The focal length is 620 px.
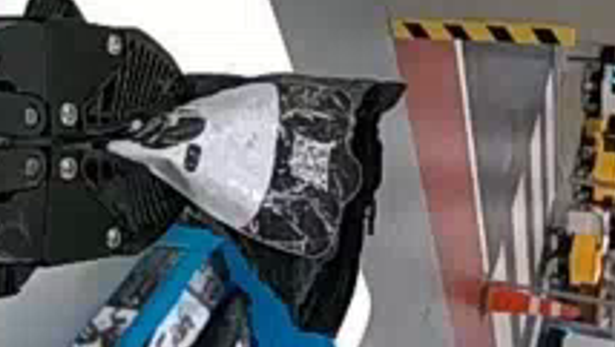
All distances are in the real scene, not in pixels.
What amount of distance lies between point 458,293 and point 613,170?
4.247 metres

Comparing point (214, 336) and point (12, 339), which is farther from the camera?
point (214, 336)

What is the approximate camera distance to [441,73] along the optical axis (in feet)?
11.825

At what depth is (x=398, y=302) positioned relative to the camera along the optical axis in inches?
135.22

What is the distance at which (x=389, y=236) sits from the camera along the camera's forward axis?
3198 millimetres

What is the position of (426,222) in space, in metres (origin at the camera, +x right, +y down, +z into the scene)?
(0.712, 0.290, 3.665)

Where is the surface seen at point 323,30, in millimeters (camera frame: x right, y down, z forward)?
(60, -519, 2228)

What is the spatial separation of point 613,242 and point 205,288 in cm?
820.6

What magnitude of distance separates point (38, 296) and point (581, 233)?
7.712 m

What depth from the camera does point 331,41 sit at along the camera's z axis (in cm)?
229.5

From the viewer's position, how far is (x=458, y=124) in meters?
4.025

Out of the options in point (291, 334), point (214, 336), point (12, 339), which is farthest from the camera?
point (291, 334)

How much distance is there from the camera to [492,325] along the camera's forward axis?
17.499ft

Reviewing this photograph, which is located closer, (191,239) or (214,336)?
(191,239)

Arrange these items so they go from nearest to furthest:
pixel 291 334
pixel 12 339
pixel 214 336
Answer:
pixel 12 339, pixel 214 336, pixel 291 334

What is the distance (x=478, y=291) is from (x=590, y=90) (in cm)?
406.6

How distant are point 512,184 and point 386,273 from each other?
2.591m

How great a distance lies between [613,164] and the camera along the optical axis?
24.725 ft

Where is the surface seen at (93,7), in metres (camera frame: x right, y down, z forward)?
(-0.139, -0.110, 0.422)

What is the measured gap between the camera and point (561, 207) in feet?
24.856

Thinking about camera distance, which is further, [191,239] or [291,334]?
[291,334]

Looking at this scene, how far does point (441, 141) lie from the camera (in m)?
3.777

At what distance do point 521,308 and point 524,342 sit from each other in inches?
71.89
